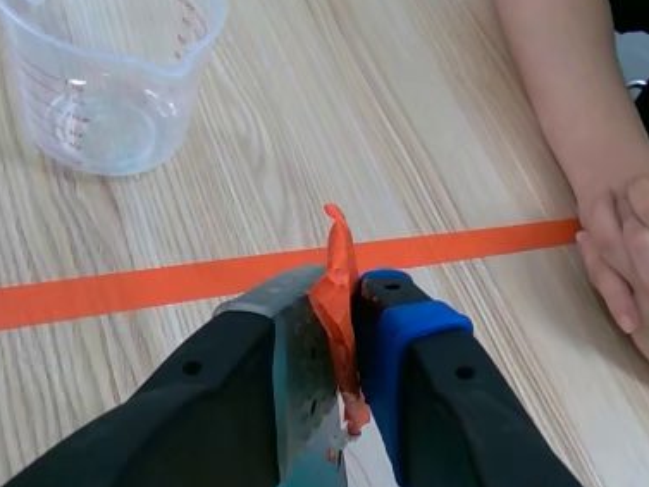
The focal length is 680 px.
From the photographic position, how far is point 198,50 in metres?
0.289

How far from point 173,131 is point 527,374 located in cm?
22.2

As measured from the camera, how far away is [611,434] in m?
0.352

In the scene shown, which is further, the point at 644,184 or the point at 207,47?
the point at 644,184

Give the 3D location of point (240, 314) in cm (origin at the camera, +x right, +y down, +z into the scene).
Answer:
(-1.3, 1.1, 10.7)

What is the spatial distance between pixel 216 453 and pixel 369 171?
1.096 ft

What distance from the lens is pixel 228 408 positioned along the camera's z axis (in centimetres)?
9.0

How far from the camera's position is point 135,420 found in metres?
0.078

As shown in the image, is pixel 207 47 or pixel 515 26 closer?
pixel 207 47

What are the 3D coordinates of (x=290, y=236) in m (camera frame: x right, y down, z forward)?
(-0.017, -0.003, 0.364)

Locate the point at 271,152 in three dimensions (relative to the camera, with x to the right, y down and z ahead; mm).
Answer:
(-29, -52, 395)

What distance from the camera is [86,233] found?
328mm

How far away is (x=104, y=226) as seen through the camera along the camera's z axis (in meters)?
0.332

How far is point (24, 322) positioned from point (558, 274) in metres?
0.296

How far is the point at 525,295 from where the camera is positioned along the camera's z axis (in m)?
0.393

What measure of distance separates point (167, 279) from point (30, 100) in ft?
0.316

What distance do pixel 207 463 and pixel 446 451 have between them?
0.030m

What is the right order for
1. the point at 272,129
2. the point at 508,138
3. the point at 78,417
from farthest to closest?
the point at 508,138 → the point at 272,129 → the point at 78,417

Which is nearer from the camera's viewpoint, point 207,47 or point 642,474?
point 207,47

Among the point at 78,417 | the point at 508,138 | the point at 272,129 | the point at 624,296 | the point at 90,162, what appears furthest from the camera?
the point at 508,138

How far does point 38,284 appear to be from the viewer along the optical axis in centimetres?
30.5

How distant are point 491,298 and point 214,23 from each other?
20.7cm

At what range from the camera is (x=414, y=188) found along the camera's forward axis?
41.5cm
